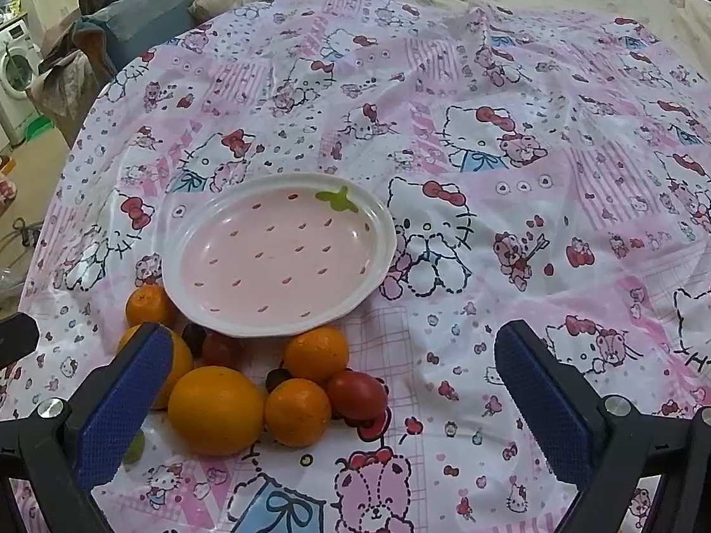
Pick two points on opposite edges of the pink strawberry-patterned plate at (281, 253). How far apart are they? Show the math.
Real span ~ 19.6 cm
Edges: (162, 265), (395, 244)
Span in the image = sqrt((395 - 162)**2 + (265 - 244)**2) = 234 px
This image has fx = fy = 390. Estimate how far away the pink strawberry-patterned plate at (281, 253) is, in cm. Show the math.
Distance = focal length * real span / span in the image = 390 * 19.6 / 234 = 32.7 cm
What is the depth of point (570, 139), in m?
0.36
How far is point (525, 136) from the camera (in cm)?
40.1
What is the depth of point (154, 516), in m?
0.17
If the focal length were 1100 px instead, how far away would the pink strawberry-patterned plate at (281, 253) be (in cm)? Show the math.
Distance = focal length * real span / span in the image = 1100 * 19.6 / 234 = 92.1 cm
